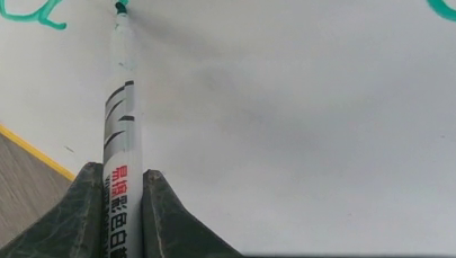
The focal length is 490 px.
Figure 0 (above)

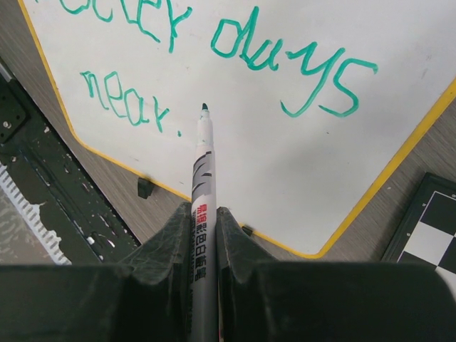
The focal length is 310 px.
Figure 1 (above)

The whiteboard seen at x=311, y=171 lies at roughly 25.3 cm from the camera.
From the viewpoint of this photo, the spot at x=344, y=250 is 37.3 cm away.
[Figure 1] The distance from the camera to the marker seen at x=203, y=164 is 13.6 cm.
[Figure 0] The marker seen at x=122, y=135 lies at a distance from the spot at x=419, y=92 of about 8.5 cm.
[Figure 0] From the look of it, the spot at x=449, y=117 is 15.3 cm from the camera.
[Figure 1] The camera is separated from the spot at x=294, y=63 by 19.7 cm.
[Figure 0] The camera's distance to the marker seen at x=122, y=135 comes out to 12.8 cm.
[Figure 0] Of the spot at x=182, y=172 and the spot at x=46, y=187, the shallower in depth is the spot at x=182, y=172.
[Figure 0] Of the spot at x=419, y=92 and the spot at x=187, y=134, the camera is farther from the spot at x=187, y=134.
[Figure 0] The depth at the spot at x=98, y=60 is 18.5 cm.
